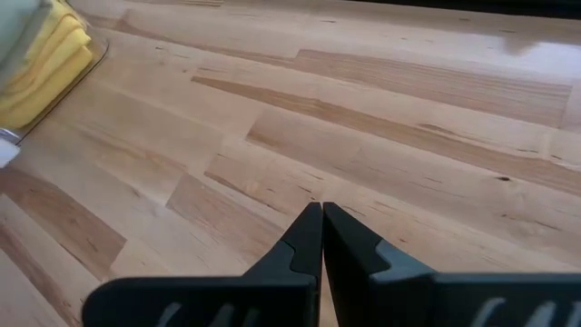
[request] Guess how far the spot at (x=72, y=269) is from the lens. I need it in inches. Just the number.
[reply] 11.7
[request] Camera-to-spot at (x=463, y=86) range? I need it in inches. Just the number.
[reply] 9.5
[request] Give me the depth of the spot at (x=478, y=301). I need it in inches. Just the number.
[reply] 1.4
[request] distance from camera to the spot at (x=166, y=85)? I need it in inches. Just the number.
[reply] 14.3
